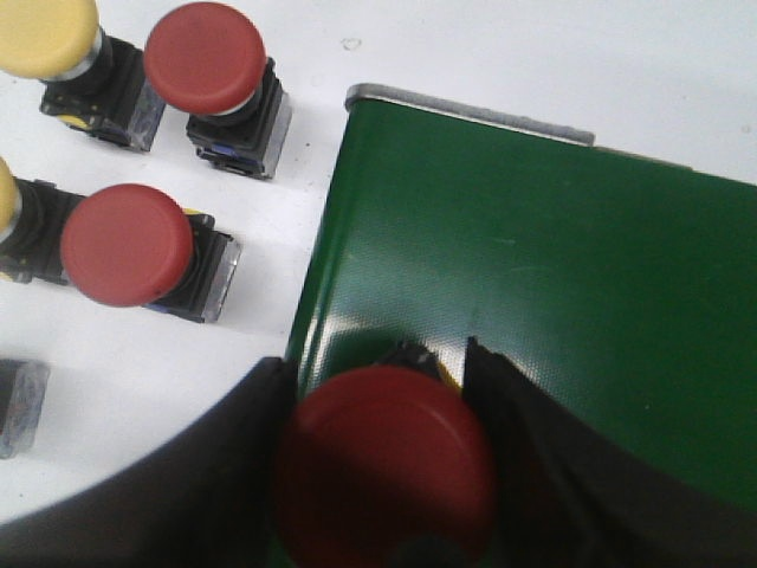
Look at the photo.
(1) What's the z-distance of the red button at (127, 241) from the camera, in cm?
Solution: Estimated at 17.4 cm.
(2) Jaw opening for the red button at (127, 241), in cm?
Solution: About 3.8 cm across.
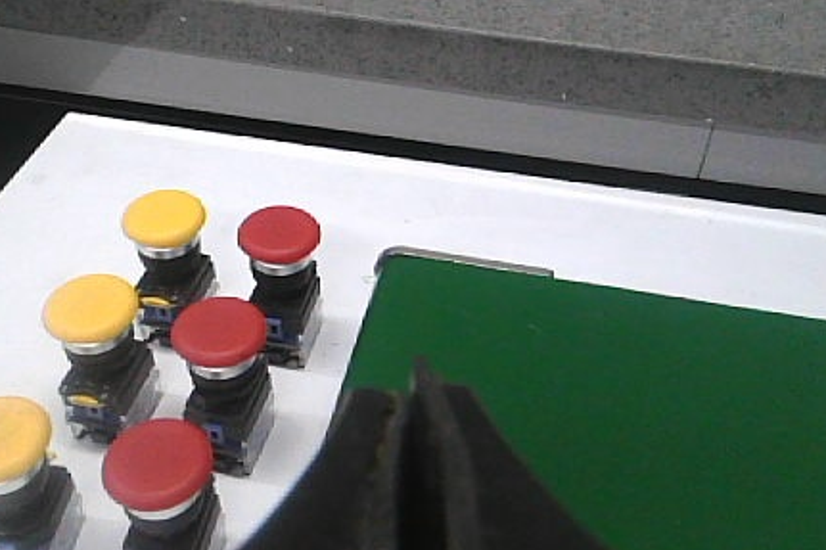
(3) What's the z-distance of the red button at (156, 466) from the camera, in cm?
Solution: Estimated at 33.5 cm.
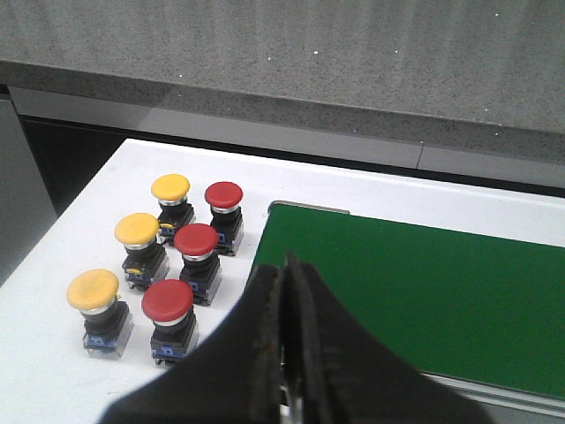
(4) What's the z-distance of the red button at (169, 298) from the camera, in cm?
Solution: Estimated at 33.8 cm.
